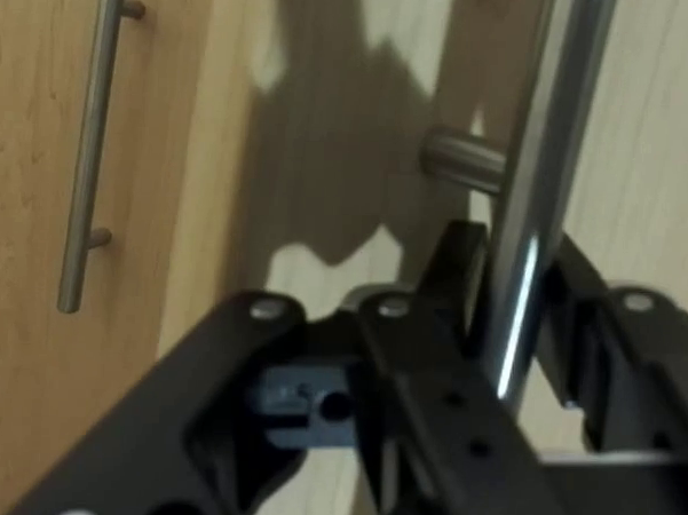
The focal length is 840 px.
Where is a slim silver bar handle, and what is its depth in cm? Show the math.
Pixel: (578, 6)
Endpoints: (504, 172), (570, 187)
Size in pixels = √((570 − 504)² + (187 − 172)²) = 68 px
True size ≈ 1.1 cm
Depth = focal length × true size ÷ size in pixels = 840 × 1.1 ÷ 68 = 13.6 cm
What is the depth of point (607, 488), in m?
0.092
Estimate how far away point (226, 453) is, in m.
0.094
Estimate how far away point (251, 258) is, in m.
0.146
